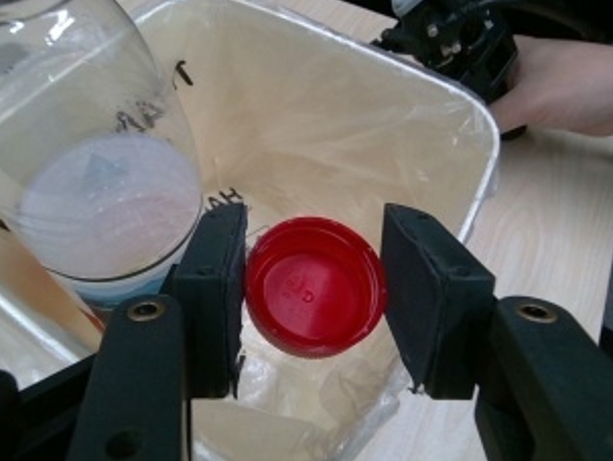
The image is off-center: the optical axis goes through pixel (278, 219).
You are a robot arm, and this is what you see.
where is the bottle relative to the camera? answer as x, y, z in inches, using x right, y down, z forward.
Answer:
(-1.9, -0.7, 4.3)
